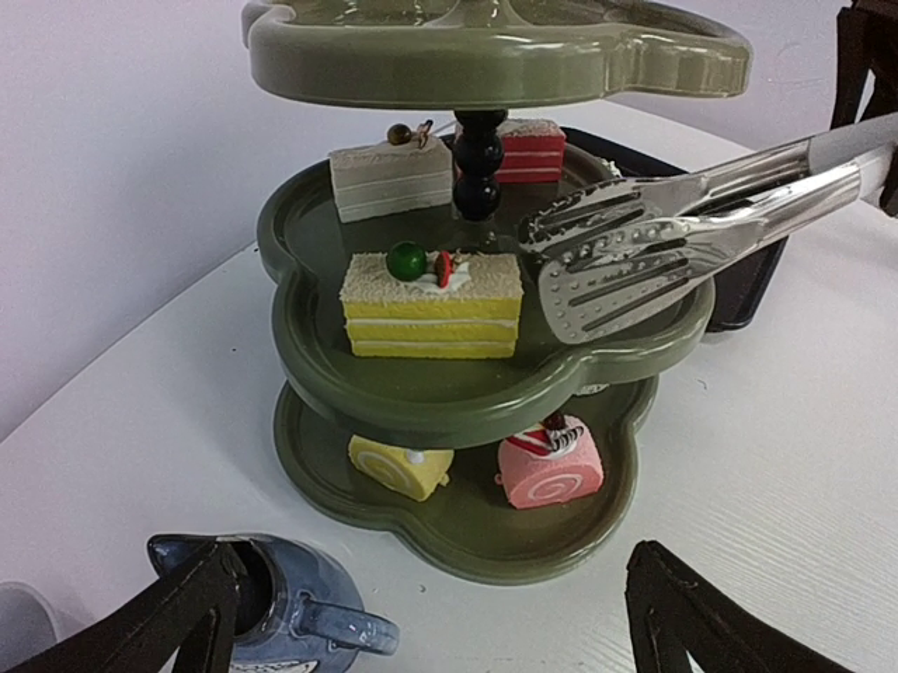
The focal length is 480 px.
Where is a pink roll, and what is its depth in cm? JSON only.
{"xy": [549, 467], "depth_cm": 24.5}
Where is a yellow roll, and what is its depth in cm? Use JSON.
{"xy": [399, 467], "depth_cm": 26.1}
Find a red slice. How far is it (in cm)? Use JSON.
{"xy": [531, 150], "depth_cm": 27.3}
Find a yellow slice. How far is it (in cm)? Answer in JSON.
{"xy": [421, 337], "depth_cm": 18.2}
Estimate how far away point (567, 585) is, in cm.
24.3
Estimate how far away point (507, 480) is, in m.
0.26
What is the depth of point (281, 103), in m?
0.47
